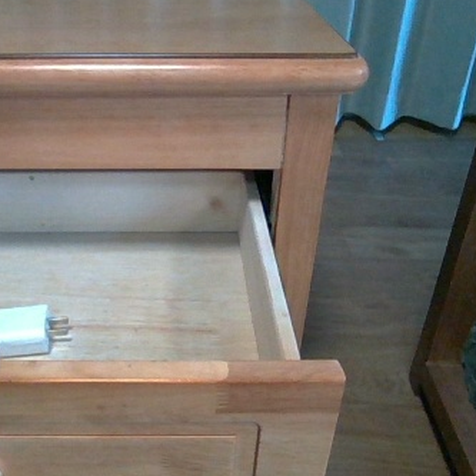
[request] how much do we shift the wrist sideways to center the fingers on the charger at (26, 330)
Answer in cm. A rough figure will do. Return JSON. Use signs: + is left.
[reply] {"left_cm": 12}
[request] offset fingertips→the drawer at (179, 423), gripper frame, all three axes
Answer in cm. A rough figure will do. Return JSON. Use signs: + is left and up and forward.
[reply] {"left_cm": 0, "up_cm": -17, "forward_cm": 12}
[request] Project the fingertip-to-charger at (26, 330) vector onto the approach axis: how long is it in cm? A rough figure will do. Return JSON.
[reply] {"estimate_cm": 24}
